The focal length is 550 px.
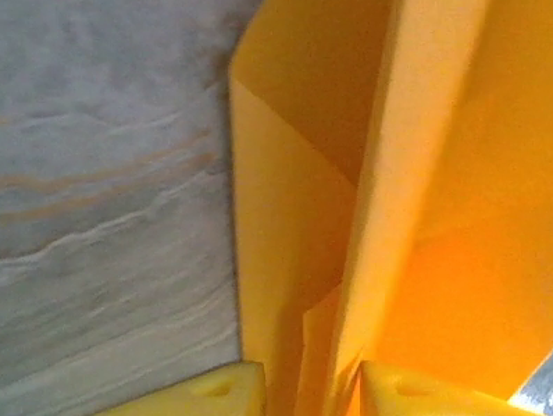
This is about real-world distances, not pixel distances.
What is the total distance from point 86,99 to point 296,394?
64 millimetres

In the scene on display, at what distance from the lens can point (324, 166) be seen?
8.5 centimetres

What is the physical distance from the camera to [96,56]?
0.202 ft

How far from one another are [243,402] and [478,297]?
47 millimetres

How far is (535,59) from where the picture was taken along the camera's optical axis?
0.285 ft

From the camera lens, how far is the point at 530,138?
0.090 metres

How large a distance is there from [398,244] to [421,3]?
1.52 inches

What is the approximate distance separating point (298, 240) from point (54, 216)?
3.7cm

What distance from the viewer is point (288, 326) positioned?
94 mm

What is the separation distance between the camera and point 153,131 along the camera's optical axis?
0.069m

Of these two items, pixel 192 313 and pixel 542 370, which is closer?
pixel 192 313

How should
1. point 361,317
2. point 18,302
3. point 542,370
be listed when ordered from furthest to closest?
1. point 542,370
2. point 361,317
3. point 18,302

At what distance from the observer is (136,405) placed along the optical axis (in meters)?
0.076

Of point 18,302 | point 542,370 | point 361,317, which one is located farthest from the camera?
point 542,370

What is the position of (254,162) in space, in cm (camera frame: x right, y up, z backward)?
(-0.3, 0.7, -7.9)

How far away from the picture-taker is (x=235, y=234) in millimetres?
84

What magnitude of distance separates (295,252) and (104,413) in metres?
0.036

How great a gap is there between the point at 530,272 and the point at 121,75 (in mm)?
73

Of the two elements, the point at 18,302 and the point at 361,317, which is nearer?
the point at 18,302

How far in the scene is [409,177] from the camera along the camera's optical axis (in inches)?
3.31

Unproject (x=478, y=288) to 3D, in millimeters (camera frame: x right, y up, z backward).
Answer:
(36, -14, -96)

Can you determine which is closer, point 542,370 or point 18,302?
point 18,302

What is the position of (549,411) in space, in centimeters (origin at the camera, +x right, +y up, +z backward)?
(12.2, -9.1, -24.0)
